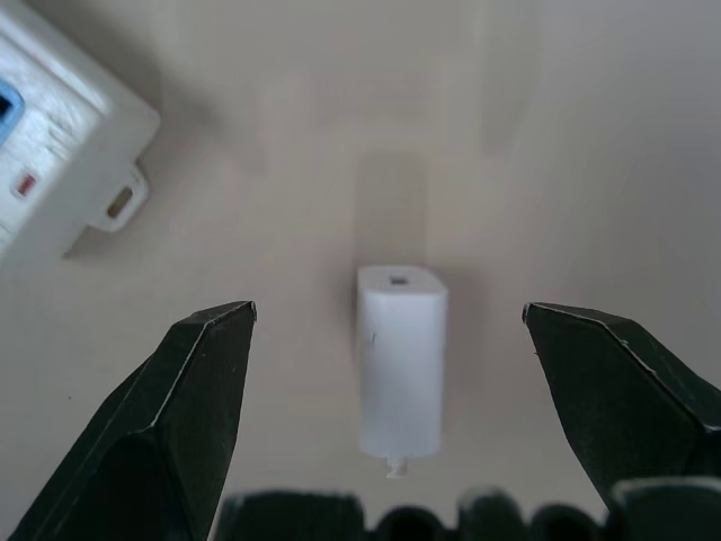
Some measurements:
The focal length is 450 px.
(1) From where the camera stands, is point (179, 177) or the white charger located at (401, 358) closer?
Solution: the white charger located at (401, 358)
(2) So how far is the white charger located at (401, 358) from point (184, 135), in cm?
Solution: 9 cm
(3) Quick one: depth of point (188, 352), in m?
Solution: 0.07 m
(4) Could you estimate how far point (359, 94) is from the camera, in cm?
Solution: 14 cm
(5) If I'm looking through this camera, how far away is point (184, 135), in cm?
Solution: 14 cm
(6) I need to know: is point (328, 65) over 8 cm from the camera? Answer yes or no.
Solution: yes
